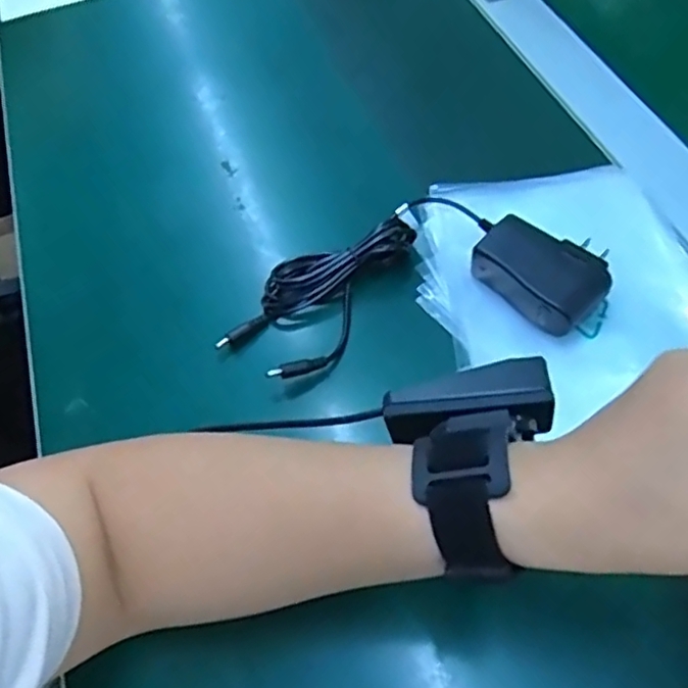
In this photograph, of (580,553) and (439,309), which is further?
(439,309)

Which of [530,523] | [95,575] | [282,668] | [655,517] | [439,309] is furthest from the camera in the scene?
[439,309]

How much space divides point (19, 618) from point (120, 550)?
0.178ft

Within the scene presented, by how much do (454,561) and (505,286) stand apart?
0.20m

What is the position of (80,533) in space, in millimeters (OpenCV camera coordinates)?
(-105, 75, 267)

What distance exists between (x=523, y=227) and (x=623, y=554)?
22.7 cm

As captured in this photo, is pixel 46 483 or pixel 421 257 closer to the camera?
pixel 46 483

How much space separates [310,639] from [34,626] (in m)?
0.16

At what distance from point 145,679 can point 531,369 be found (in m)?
0.23

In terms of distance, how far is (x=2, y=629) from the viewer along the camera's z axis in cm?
20.8

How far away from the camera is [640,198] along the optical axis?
0.44m

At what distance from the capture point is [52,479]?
279 mm

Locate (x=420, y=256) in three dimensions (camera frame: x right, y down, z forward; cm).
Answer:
(4.8, -5.5, 42.6)

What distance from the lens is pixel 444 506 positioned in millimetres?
236

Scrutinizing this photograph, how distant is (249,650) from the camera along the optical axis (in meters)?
0.33

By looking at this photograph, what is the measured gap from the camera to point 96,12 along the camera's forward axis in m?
0.62

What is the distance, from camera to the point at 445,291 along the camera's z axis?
0.41 m

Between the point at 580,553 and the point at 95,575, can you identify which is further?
the point at 95,575

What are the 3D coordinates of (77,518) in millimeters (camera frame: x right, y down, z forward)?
(-107, 70, 270)

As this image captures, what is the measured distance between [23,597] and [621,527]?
192 millimetres

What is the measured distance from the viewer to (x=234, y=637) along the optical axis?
1.071 feet

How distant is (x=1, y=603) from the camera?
0.689 ft

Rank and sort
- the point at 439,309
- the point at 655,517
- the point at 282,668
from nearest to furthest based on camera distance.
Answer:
the point at 655,517
the point at 282,668
the point at 439,309
